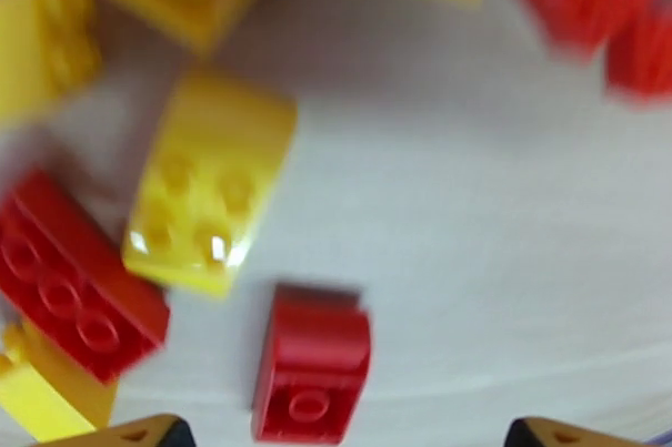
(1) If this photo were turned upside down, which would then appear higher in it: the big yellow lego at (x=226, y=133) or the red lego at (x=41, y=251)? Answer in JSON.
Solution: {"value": "the red lego"}
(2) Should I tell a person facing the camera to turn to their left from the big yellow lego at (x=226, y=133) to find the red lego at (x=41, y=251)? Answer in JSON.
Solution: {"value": "no"}
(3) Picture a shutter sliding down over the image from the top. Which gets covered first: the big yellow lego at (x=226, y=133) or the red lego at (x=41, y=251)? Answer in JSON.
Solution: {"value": "the big yellow lego"}
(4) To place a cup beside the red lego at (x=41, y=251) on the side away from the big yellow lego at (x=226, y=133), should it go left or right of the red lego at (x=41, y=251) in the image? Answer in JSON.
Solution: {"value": "left"}
